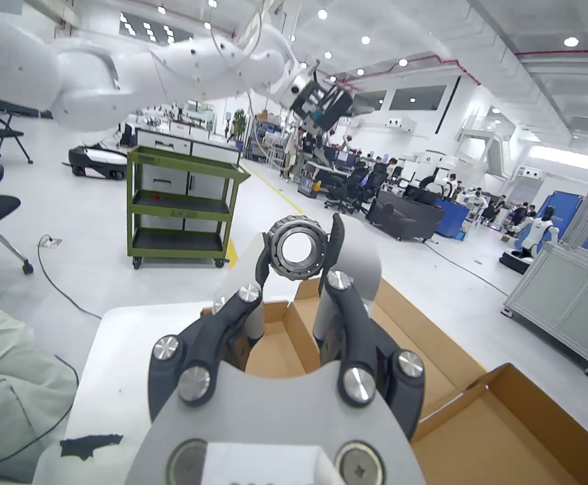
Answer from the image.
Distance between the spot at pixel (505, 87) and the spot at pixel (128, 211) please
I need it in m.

roughly 6.629 meters

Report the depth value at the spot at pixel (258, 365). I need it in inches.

roughly 17.8 inches

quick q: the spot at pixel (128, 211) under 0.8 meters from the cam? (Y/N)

N

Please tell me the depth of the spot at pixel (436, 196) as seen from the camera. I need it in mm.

roughly 3439 millimeters

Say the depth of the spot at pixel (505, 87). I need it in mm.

roughly 3907 millimeters

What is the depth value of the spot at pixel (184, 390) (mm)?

roughly 56 millimeters

